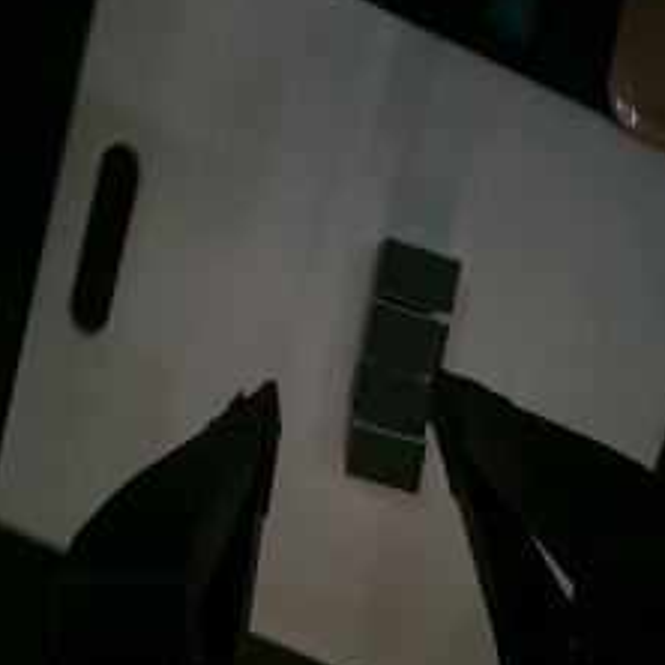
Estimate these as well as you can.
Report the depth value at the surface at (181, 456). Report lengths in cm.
It's roughly 9.7 cm from the lens.
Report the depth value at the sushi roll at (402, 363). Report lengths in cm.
It's roughly 28.6 cm from the lens.
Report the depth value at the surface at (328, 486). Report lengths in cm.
It's roughly 30.7 cm from the lens.
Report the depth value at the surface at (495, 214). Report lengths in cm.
It's roughly 30.1 cm from the lens.
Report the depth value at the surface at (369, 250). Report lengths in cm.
It's roughly 29.8 cm from the lens.
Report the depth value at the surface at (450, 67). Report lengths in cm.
It's roughly 29.3 cm from the lens.
